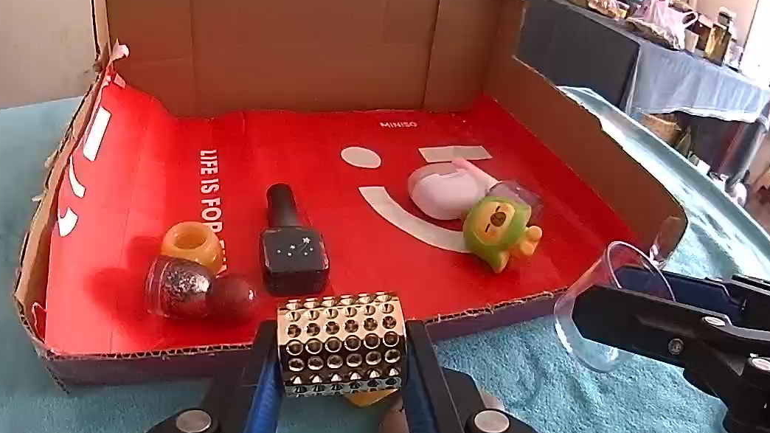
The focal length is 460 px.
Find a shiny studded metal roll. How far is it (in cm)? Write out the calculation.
Location: (336, 345)
Endpoints: (279, 350), (405, 340)
Size in pixels = √((405 - 279)² + (350 - 340)²) = 126 px
Physical size ≈ 2.9 cm
Distance = focal length × physical size / size in pixels = 460 × 2.9 / 126 = 10.6 cm
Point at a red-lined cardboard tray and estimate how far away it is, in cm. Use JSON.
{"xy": [234, 95], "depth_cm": 37.8}
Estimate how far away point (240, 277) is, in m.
0.217
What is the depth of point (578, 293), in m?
0.138
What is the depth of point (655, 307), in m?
0.113
